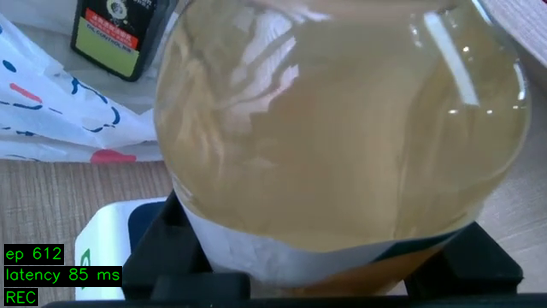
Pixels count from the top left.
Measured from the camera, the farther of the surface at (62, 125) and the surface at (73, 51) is the surface at (73, 51).
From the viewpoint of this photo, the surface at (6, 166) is 17.2 cm away.
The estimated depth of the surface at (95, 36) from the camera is 22.9 cm.
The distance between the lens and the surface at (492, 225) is 34.6 cm.
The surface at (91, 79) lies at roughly 22.8 cm from the camera.
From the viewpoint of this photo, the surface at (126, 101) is 23.6 cm away.
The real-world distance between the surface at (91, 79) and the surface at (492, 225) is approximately 47.1 cm.
